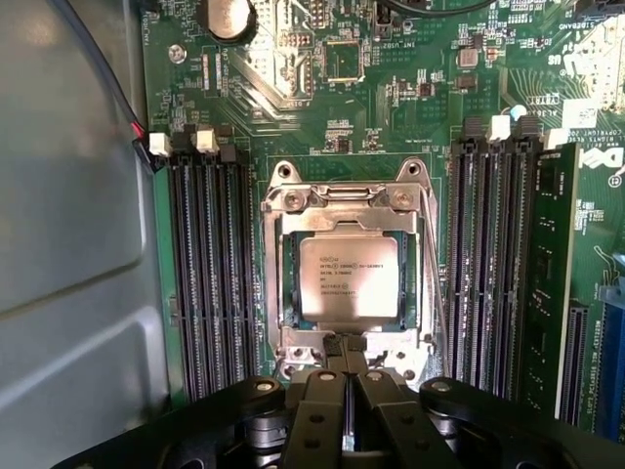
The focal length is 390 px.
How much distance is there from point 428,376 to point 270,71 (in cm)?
15.6

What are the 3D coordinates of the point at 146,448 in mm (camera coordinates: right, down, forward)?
(-33, 42, 76)

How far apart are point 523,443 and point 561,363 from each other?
0.08 meters

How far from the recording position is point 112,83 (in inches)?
6.00

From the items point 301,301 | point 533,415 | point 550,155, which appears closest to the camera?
point 533,415

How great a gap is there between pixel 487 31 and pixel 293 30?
0.265ft

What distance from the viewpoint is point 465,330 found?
0.17 m

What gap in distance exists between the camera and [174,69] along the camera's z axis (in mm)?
172

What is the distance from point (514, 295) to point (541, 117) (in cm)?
7.6

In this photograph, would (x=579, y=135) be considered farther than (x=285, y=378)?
No

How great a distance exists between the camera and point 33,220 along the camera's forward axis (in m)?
0.12

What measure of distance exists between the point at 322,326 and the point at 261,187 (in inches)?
2.72

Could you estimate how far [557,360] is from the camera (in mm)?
142

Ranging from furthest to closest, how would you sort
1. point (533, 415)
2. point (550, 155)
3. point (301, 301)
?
1. point (301, 301)
2. point (550, 155)
3. point (533, 415)

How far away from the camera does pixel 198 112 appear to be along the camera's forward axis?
0.17 metres

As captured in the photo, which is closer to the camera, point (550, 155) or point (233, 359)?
point (550, 155)

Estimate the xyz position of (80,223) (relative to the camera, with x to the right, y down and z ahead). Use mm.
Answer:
(-83, -6, 137)

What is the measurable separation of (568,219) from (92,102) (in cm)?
17.8

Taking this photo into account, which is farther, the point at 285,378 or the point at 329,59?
the point at 285,378

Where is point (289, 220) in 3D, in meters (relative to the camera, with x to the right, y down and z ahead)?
(-0.010, -0.008, 0.171)

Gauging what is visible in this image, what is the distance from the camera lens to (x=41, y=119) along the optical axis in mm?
119

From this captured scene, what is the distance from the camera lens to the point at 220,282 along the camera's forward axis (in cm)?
18.0

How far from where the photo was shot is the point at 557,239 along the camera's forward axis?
0.14 metres
